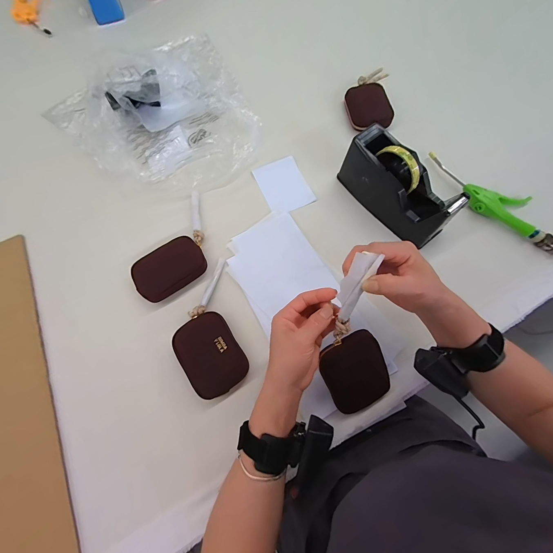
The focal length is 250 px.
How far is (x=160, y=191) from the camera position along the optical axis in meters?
0.48

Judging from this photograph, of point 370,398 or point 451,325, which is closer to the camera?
point 451,325

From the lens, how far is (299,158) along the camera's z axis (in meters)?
0.51

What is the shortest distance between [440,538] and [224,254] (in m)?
0.41

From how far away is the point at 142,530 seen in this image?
0.33 meters

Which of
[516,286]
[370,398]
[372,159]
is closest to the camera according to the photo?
[370,398]

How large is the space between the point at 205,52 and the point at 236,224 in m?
0.47

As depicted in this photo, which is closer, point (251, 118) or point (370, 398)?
point (370, 398)

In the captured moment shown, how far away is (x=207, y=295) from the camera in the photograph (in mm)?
412

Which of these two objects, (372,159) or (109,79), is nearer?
(372,159)

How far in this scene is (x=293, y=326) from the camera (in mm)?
296

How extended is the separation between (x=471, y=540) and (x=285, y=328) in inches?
8.53

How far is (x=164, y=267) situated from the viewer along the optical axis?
41.6cm

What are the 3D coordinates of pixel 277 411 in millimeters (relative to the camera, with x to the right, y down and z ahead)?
(2, 145, 272)

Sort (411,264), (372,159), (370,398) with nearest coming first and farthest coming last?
(411,264) → (370,398) → (372,159)

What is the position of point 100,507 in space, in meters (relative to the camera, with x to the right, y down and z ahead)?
(-0.232, 0.306, 0.333)

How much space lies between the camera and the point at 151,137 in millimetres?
519

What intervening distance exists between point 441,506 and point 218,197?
0.50 metres

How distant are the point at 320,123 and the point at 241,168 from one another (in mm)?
205

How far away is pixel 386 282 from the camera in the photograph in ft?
0.85

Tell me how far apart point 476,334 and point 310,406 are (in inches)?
8.99

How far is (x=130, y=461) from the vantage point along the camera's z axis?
1.165 ft

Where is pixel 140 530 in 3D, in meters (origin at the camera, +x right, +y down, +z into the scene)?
(-0.177, 0.330, 0.327)
